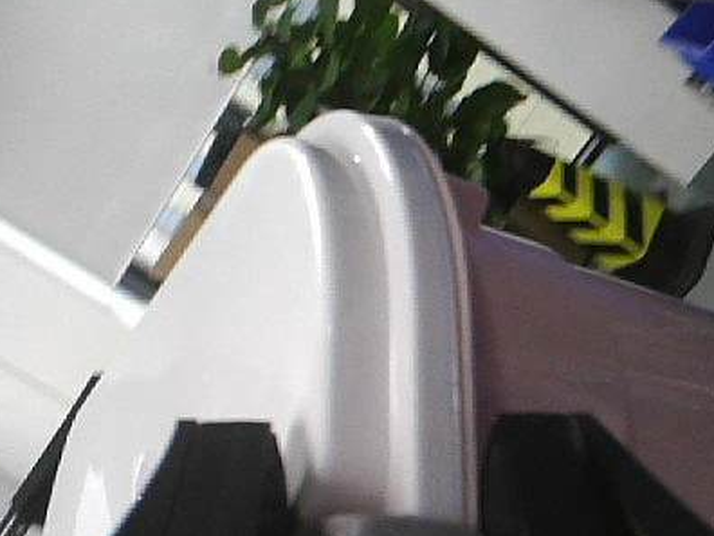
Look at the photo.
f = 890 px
farther of point (305, 284) and point (383, 468)	Point (305, 284).
farther of point (309, 354) and point (314, 188)	Point (314, 188).
farther of point (581, 293) and point (276, 351)	Point (581, 293).
